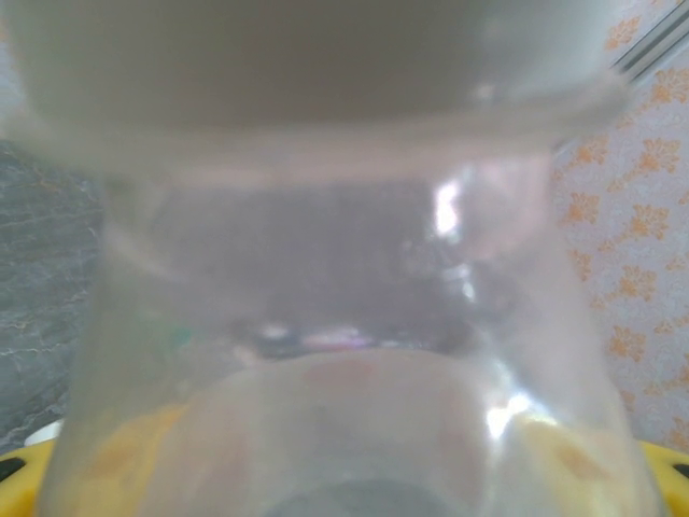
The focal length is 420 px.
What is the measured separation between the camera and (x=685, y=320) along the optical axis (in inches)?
22.89

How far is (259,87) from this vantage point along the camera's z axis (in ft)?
0.629

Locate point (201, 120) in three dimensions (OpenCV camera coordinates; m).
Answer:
(-0.067, -0.068, 0.205)

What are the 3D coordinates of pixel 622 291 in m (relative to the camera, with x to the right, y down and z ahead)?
(0.435, 0.049, 0.644)

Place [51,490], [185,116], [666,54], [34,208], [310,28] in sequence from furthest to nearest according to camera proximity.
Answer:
[666,54]
[34,208]
[185,116]
[310,28]
[51,490]

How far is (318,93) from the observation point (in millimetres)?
195

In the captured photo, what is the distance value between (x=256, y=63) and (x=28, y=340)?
0.270m

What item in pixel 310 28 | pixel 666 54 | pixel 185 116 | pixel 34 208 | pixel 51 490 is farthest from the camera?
pixel 666 54

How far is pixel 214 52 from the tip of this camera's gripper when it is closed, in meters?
0.160

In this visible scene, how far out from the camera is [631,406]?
0.640m

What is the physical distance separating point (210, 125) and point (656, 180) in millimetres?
652

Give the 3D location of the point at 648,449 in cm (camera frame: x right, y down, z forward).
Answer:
(5.2, 3.2, 7.0)

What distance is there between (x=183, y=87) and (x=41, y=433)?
0.221m

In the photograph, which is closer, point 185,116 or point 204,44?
point 204,44

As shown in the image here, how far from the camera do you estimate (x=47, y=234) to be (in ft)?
1.160

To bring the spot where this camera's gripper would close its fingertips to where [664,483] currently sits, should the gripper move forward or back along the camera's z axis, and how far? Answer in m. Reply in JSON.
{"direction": "back", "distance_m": 0.035}

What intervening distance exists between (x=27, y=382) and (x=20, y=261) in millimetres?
100

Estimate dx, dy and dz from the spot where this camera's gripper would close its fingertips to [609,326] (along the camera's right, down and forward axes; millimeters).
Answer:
(425, 72, 568)

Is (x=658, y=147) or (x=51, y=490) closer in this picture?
(x=51, y=490)

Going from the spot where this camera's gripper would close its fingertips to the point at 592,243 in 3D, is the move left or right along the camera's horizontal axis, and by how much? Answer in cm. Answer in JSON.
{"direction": "right", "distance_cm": 40.7}

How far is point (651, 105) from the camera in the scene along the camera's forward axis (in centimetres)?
60.2

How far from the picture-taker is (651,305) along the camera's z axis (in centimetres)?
61.4

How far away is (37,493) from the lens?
0.190 feet

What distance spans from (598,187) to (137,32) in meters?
0.698

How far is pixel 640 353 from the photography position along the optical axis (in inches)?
24.72

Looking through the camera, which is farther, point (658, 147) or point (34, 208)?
point (658, 147)

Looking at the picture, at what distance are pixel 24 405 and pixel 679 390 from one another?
76.3 centimetres
